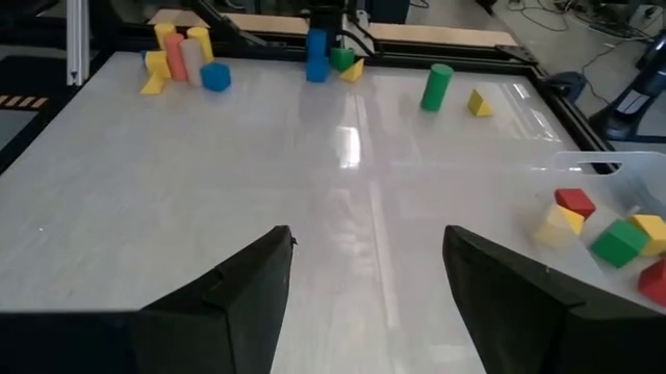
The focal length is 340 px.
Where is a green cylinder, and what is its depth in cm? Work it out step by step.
Pixel: (440, 76)
Edges: (428, 111), (443, 64)
Apparent size = √((443 − 428)² + (111 − 64)²) = 49 px
Actual size ≈ 6.8 cm
Depth = focal length × actual size / apparent size = 340 × 6.8 / 49 = 47.2 cm
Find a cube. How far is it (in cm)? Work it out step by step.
Pixel: (618, 244)
Edges: (605, 259), (636, 228)
Apparent size = √((636 − 605)² + (259 − 228)²) = 44 px
Actual size ≈ 4.1 cm
Depth = focal length × actual size / apparent size = 340 × 4.1 / 44 = 31.7 cm
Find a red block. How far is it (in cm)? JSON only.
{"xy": [572, 198], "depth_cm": 35.9}
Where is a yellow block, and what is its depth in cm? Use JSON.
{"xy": [648, 222], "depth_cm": 34.4}
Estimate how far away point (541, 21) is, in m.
3.05
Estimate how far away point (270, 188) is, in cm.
38.9
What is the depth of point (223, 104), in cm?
49.1
